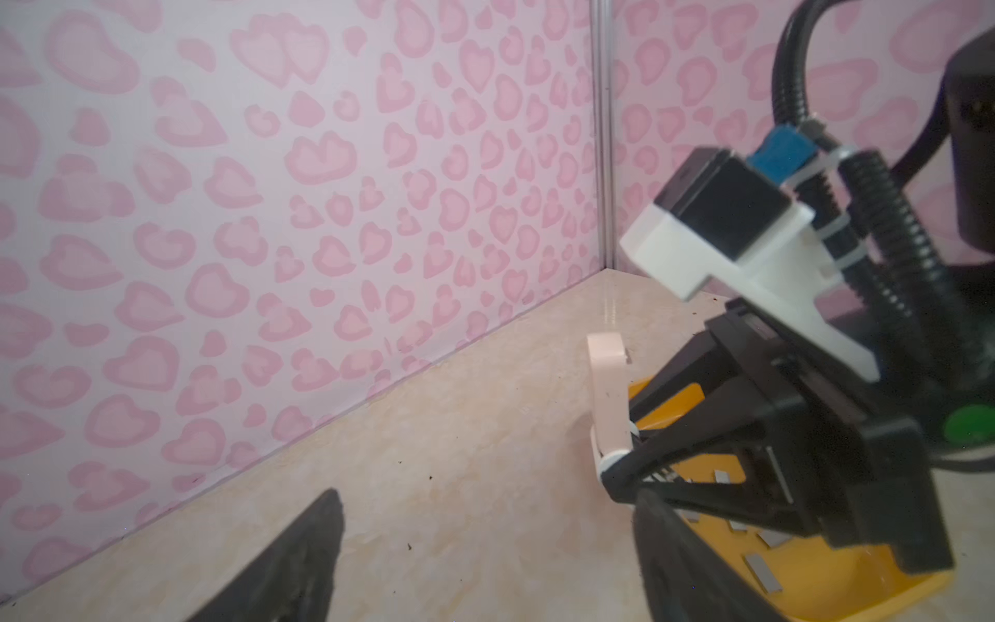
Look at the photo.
To spot the flat grey metal staples near the beginning of an edge-to-edge sweep of the photo, should the sweep begin at the left or right edge? -> Right.
To set a sponge in the same half of the image as the flat grey metal staples, should the robot put it in the left or right half? -> Right.
